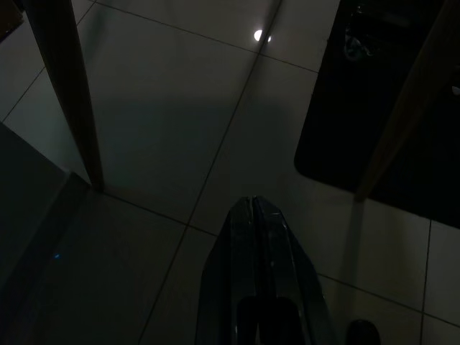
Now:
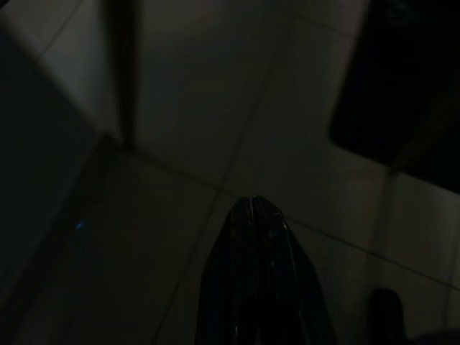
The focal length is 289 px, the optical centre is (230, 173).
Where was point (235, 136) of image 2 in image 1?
[203, 172]
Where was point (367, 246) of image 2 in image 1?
[338, 276]
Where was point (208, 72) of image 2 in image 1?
[176, 110]
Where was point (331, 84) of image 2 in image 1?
[295, 117]
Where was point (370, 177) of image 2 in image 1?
[337, 206]
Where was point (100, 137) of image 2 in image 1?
[66, 179]
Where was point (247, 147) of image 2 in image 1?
[215, 182]
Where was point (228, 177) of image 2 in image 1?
[197, 213]
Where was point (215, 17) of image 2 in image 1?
[182, 59]
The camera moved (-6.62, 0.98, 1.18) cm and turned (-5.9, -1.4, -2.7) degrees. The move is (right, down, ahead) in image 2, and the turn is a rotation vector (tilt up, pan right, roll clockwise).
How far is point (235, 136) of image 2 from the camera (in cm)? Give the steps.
Match in image 1: (203, 172)
Lens distortion: small
Without the rotation = (203, 172) rotated by (5.9, 1.4, 2.7) degrees = (211, 141)
Parallax in x = 211 - 235 = -24 px
Pixels from centre = 211 - 230 = -19 px
Depth = (focal length * move right - pixels from centre * move ahead) / parallax = (289 * (-6.62) - (-19) * 1.18) / (-24) = (-1913.18 - (-22.42)) / (-24) = -1890.76 / (-24) = 78.8 cm
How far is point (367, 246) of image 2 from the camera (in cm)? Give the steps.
Match in image 1: (338, 276)
Lens distortion: small
Without the rotation = (338, 276) rotated by (5.9, 1.4, 2.7) degrees = (338, 249)
Parallax in x = 338 - 367 = -29 px
Pixels from centre = 338 - 230 = 108 px
Depth = (focal length * move right - pixels from centre * move ahead) / parallax = (289 * (-6.62) - 108 * 1.18) / (-29) = (-1913.18 - 127.44) / (-29) = -2040.62 / (-29) = 70.4 cm
